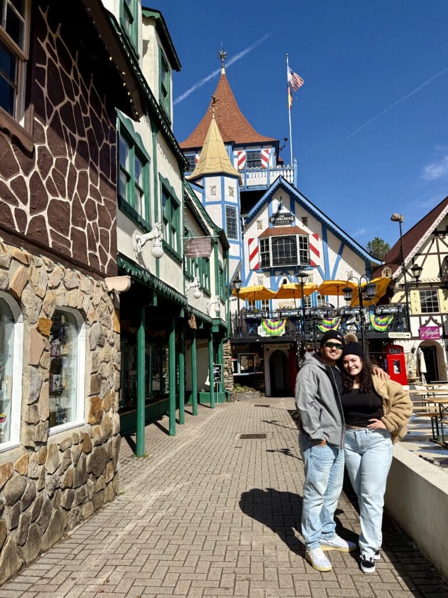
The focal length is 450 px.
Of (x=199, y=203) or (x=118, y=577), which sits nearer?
(x=118, y=577)

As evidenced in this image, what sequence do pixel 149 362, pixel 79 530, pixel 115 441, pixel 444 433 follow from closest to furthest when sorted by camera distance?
pixel 79 530, pixel 115 441, pixel 444 433, pixel 149 362

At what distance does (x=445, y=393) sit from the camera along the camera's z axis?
13.4 metres

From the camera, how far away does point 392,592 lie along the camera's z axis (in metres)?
3.25

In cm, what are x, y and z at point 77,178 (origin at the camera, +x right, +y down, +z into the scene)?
(-168, -138, 514)

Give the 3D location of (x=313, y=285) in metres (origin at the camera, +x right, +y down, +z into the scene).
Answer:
(4.59, -0.67, 23.03)

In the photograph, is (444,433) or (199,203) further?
(199,203)

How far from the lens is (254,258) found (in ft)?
93.6

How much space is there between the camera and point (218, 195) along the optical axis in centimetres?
2714

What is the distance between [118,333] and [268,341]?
17139mm

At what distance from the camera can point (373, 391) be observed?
3869 millimetres

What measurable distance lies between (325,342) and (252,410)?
1373 cm

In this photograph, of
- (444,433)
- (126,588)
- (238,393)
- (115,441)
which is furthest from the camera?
(238,393)

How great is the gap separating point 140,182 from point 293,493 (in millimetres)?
5731

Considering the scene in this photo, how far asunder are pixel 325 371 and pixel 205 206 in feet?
80.0

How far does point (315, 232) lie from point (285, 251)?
7.59ft

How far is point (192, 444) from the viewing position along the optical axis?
975cm

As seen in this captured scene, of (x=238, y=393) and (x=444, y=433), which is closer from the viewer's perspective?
(x=444, y=433)

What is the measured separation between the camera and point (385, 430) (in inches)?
149

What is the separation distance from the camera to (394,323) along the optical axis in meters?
23.5

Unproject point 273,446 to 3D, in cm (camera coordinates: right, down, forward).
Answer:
(103, 308, 939)

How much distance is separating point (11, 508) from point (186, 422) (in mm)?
10246

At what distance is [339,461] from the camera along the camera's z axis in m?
3.84
